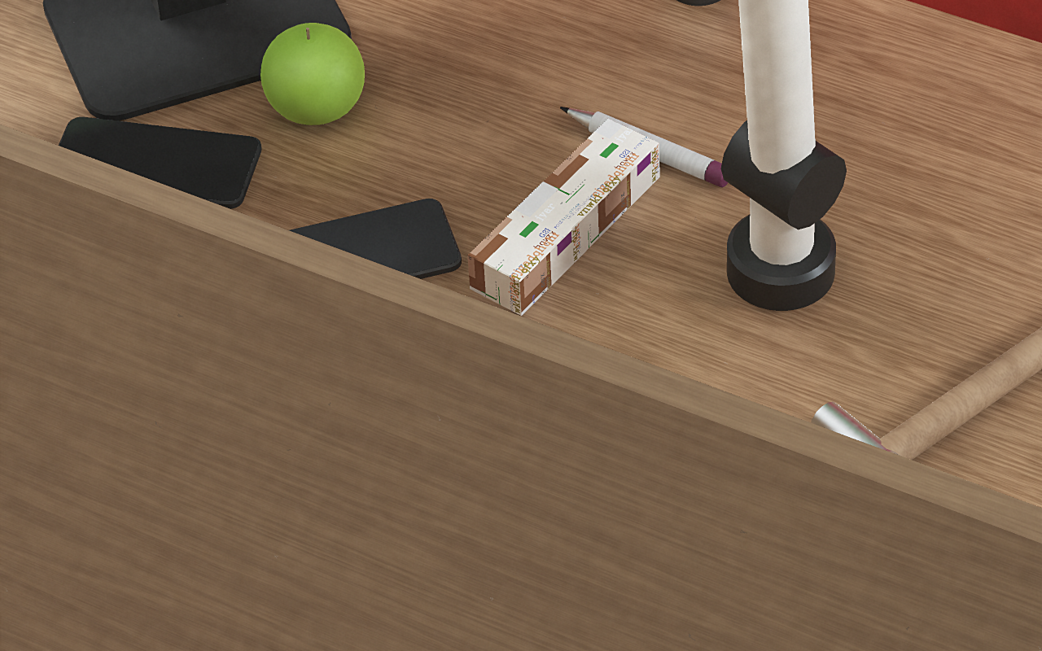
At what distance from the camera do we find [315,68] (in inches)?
98.94

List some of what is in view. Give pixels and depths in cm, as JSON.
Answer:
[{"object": "box", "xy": [563, 216], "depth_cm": 243.6}]

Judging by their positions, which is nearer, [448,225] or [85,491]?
[85,491]

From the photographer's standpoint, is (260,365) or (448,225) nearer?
(260,365)

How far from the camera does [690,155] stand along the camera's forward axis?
250.4 cm

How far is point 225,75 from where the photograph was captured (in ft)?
8.514

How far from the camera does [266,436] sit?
1802mm

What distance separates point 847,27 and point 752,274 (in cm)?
31.5

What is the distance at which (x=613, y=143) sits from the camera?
248.6 cm

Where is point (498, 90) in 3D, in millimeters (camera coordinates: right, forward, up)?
(-18, 2586, 184)

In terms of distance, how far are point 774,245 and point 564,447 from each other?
2.425 feet

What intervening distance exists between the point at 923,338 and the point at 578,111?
13.46 inches

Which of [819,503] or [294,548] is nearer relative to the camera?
[819,503]

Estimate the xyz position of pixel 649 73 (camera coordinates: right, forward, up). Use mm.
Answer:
(101, 2593, 198)

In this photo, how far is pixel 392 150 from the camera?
2.545 metres

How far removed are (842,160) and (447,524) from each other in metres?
0.668

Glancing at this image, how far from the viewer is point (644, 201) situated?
8.191ft

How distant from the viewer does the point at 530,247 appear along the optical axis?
2.415m
